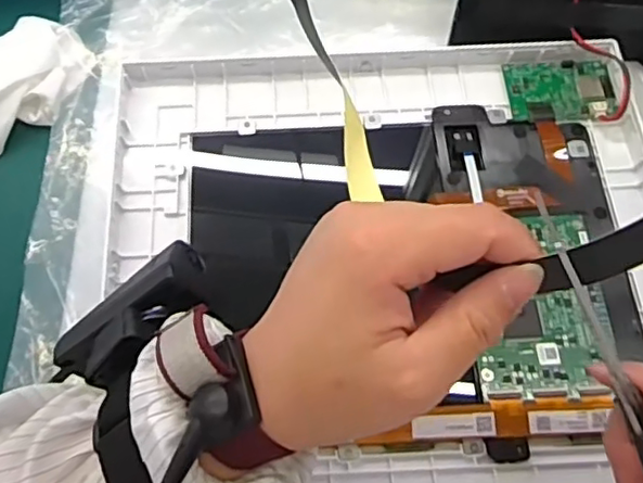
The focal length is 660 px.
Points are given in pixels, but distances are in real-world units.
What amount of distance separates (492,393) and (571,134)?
0.525 ft

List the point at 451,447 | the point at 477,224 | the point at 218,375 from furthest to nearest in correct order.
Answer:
the point at 451,447
the point at 218,375
the point at 477,224

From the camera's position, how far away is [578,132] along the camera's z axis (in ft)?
1.28

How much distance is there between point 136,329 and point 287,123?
0.18 meters

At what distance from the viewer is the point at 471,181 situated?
1.224 ft

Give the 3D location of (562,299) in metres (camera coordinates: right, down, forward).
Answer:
(0.124, 0.028, 0.351)

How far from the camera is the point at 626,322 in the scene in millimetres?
354

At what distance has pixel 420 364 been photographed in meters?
0.20

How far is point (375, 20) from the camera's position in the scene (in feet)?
1.39

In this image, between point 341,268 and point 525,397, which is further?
point 525,397

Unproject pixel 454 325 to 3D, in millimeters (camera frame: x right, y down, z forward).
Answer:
(39, 24, 199)

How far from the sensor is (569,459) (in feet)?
1.09

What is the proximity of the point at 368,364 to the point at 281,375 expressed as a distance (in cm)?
2.9

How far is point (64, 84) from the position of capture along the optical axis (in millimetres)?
393

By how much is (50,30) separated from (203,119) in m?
0.12

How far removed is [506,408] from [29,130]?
0.32m

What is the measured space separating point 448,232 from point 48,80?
298 mm

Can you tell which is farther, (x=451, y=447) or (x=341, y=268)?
(x=451, y=447)

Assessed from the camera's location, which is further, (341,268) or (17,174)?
(17,174)

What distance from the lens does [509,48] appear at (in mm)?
401

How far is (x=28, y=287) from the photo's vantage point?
0.35 metres

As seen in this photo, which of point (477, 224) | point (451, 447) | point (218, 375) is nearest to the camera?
point (477, 224)

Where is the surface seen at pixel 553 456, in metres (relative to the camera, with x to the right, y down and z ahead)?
(0.111, 0.102, 0.334)
